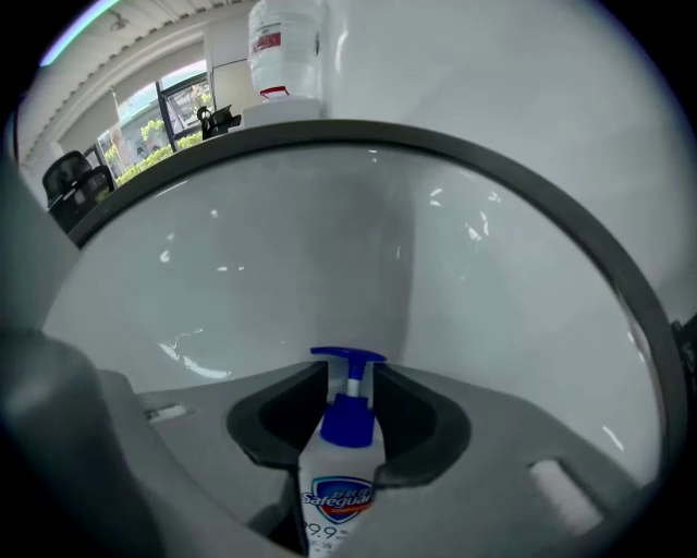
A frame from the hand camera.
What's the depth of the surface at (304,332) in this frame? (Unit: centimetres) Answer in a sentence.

The surface at (304,332) sits 9.6cm from the camera.

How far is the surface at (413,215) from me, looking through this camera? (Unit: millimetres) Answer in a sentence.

Seen from the camera, the surface at (413,215) lies at a depth of 91mm.

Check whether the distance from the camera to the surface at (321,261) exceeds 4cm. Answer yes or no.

Yes

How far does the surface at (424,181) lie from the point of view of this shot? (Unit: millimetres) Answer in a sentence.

Measured from the camera, the surface at (424,181) is 83mm away.

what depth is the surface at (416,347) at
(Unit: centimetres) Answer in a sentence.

The z-distance from the camera to the surface at (416,347) is 9.3cm.

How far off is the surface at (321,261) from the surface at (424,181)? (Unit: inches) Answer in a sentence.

The direct distance between the surface at (424,181) and the surface at (321,261) works out to 3.0in.

